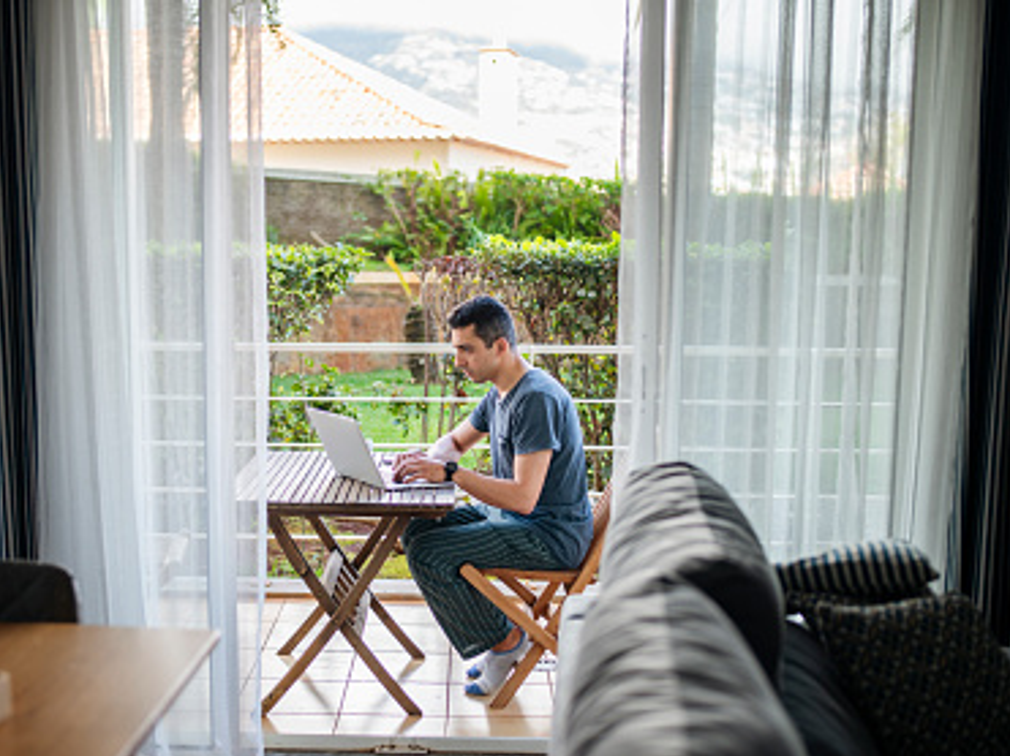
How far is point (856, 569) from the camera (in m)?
2.369
